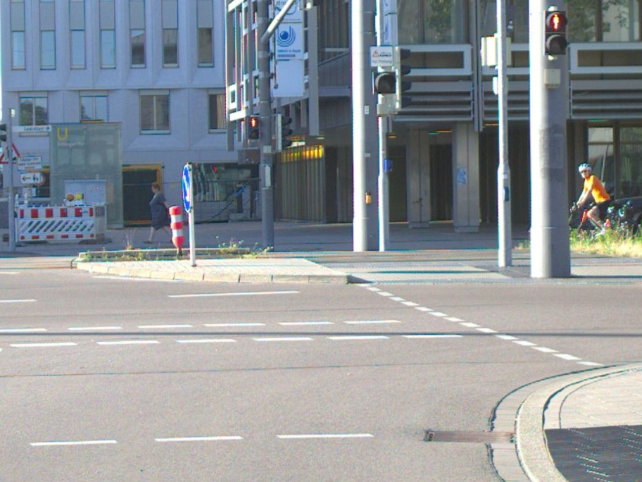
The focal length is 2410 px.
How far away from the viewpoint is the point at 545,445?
527 inches

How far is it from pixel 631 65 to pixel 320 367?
49.1m

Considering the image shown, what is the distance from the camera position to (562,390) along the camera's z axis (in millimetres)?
16403

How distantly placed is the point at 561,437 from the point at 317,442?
1.43 m

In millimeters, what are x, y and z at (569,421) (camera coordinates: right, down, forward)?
(1479, 1069, 14440)

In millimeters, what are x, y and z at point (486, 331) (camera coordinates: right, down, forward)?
(1506, 817, 22057)

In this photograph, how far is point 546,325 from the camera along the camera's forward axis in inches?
898

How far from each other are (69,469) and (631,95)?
55.8m

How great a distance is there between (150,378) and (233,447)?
4.58 m

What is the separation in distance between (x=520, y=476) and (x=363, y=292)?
600 inches

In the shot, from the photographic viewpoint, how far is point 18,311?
24.8m

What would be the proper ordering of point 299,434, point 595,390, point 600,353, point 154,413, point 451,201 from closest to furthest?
point 299,434
point 154,413
point 595,390
point 600,353
point 451,201

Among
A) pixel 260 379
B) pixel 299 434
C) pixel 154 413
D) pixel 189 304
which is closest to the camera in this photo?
pixel 299 434

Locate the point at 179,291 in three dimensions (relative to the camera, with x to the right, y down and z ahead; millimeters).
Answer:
(-1625, 573, 27713)

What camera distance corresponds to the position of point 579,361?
62.9 feet

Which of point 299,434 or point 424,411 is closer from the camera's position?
point 299,434

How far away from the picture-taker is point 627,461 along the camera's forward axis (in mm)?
12524

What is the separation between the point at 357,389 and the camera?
16408mm

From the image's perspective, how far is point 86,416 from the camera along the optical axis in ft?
48.7

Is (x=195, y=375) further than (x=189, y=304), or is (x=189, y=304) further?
(x=189, y=304)

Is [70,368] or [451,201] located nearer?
[70,368]

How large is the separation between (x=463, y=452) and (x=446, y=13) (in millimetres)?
54367

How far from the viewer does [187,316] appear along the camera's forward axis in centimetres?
2401
